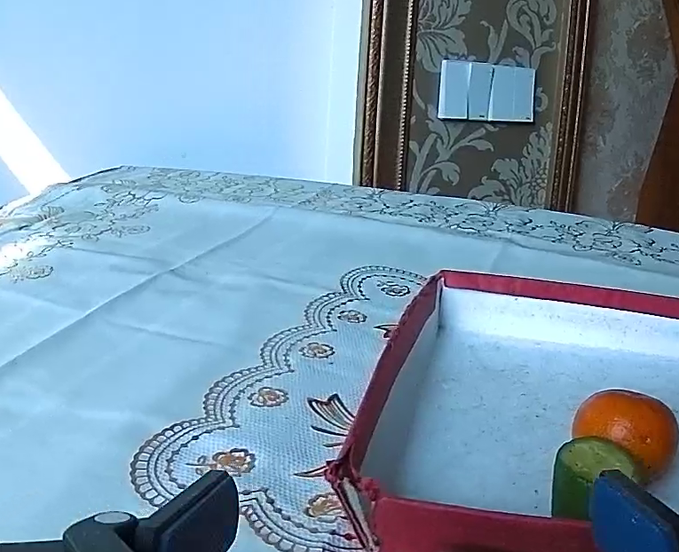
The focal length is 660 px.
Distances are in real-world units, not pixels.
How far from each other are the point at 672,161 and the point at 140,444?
118.2 cm

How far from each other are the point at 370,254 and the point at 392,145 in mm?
487

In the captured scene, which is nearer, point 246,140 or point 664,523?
point 664,523

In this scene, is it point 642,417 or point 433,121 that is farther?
point 433,121

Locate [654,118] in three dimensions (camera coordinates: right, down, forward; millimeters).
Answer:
(626, -329, 1210)

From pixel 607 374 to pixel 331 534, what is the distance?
0.183m

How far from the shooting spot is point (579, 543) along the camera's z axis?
0.581 ft

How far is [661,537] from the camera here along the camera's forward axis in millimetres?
94

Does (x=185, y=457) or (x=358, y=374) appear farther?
(x=358, y=374)

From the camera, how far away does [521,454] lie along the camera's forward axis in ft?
0.861

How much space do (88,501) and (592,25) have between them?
1.125 metres

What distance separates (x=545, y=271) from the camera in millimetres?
473

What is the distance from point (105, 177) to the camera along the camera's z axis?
0.738 metres

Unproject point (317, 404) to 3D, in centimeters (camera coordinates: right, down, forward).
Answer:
(-1.1, 5.8, 30.1)

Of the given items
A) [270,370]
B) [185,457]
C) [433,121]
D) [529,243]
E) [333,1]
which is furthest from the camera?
[433,121]

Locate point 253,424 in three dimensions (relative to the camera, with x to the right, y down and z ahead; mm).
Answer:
(-38, 64, 282)

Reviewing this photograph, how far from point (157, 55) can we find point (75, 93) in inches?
4.84

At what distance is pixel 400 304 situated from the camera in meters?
0.414

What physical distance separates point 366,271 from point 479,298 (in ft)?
0.393

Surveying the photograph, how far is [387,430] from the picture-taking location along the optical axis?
0.257 m

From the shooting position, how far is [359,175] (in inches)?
37.05

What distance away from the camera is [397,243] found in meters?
0.525

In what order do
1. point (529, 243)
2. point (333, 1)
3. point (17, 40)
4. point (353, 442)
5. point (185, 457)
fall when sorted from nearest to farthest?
point (353, 442) < point (185, 457) < point (529, 243) < point (17, 40) < point (333, 1)
